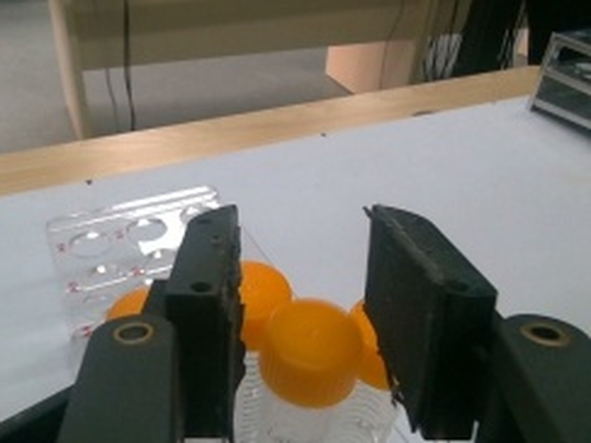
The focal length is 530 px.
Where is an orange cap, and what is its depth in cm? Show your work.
Pixel: (312, 339)
Edge pixels: (301, 405), (320, 300)
Size in pixels = √((320 − 301)² + (405 − 300)²) = 107 px
Physical size ≈ 2.1 cm
Distance = focal length × physical size ÷ size in pixels = 530 × 2.1 ÷ 107 = 10.4 cm
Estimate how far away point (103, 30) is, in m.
1.41
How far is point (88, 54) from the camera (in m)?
1.44
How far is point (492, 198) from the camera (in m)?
0.39
